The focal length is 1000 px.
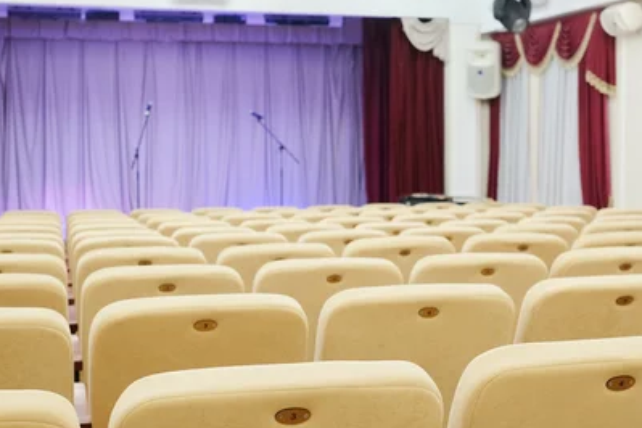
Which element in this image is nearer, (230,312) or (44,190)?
(230,312)

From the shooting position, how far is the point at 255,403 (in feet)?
4.79

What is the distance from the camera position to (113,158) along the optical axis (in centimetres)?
1419

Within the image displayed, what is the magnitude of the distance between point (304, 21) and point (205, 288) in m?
11.5

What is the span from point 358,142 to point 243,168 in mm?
1733

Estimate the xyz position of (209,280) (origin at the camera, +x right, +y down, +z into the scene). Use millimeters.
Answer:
(-331, 199, 3010)

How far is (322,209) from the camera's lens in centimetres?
885

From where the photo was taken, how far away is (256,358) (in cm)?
230

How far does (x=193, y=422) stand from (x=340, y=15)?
11840mm

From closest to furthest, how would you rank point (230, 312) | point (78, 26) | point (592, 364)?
point (592, 364)
point (230, 312)
point (78, 26)

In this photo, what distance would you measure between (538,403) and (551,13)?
10997mm

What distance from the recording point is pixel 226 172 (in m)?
14.5

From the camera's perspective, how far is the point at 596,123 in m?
11.3

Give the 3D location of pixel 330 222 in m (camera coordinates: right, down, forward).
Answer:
(0.06, 0.06, 6.30)

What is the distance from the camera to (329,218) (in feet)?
23.5

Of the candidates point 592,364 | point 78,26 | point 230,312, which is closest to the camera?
point 592,364

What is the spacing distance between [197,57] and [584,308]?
12243mm

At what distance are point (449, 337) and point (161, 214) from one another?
5.98 m

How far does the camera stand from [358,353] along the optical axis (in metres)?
2.44

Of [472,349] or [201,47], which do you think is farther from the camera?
[201,47]

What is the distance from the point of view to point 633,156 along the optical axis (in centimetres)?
1066

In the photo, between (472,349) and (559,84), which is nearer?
(472,349)

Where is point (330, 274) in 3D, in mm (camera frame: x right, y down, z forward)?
(32, 195, 3245)
